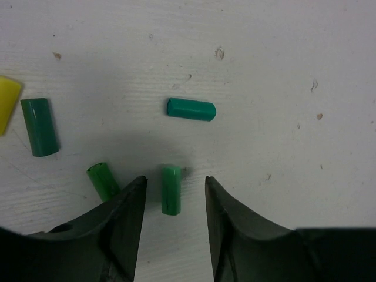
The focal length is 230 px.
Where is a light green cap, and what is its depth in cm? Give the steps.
Pixel: (170, 189)
Edges: (171, 164), (171, 215)
Apparent size = 215 - 164 = 51 px
Real size ~ 3.4 cm
Depth = focal length * real size / apparent size = 230 * 3.4 / 51 = 15.3 cm
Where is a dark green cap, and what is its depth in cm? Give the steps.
Pixel: (40, 127)
Edges: (34, 98), (47, 156)
Apparent size = sqrt((47 - 34)**2 + (156 - 98)**2) = 59 px
Real size ~ 3.0 cm
Depth = focal length * real size / apparent size = 230 * 3.0 / 59 = 11.7 cm
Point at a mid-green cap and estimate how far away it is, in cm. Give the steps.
Pixel: (105, 181)
Edges: (94, 186), (112, 176)
Apparent size = sqrt((112 - 94)**2 + (186 - 176)**2) = 21 px
Real size ~ 1.2 cm
Depth = focal length * real size / apparent size = 230 * 1.2 / 21 = 13.1 cm
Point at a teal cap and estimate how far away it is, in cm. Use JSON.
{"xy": [190, 110], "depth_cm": 14.5}
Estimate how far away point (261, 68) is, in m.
0.17
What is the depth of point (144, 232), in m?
0.16
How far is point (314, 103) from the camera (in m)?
0.19
